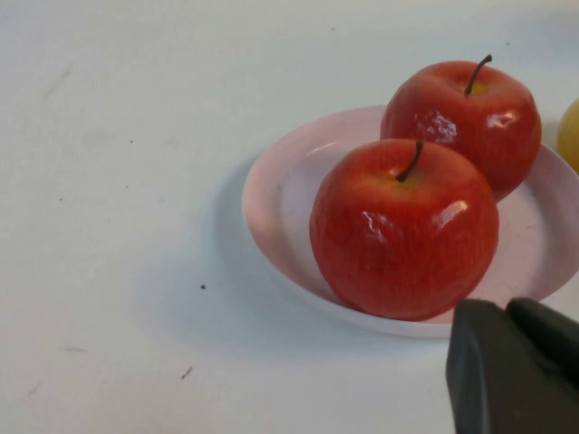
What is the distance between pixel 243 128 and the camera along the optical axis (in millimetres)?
395

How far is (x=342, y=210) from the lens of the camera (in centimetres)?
22.3

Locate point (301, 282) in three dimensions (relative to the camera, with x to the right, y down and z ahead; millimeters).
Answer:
(8, 27, 282)

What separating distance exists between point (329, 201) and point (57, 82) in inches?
12.71

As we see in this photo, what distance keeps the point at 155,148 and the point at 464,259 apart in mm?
237

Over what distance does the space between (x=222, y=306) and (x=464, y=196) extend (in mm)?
128

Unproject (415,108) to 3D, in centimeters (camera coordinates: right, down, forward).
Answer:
(6.3, -5.9, 27.0)

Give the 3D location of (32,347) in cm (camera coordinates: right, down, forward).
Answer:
(-12.0, 5.6, 26.1)

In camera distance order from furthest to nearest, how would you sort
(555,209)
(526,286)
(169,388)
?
1. (555,209)
2. (526,286)
3. (169,388)

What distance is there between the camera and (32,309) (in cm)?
27.8

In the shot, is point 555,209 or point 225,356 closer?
point 225,356

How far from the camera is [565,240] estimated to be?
0.961 feet

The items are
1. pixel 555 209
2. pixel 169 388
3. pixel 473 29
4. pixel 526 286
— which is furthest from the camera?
pixel 473 29

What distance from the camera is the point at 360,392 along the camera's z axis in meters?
0.24

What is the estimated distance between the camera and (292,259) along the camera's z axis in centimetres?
29.5

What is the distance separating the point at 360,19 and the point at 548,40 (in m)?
0.17

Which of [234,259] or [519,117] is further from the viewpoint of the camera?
[234,259]

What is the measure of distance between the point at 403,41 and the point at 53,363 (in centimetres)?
39.2

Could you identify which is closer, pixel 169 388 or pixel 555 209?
pixel 169 388

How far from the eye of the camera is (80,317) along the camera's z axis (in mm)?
273

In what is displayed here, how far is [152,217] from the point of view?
327mm

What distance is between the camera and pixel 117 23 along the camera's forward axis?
541mm
